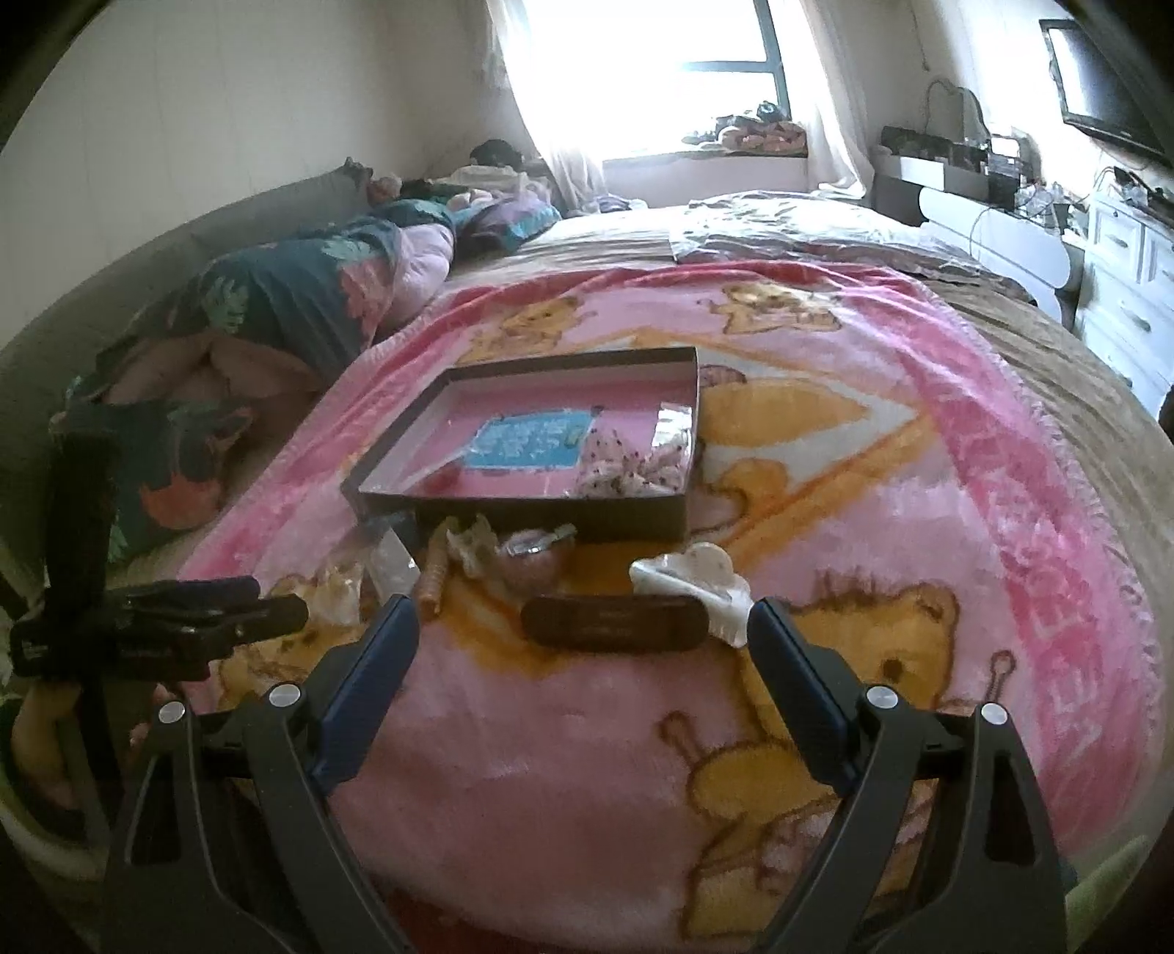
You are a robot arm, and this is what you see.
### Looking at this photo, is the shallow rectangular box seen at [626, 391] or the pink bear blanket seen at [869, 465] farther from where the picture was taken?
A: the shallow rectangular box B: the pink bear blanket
A: the shallow rectangular box

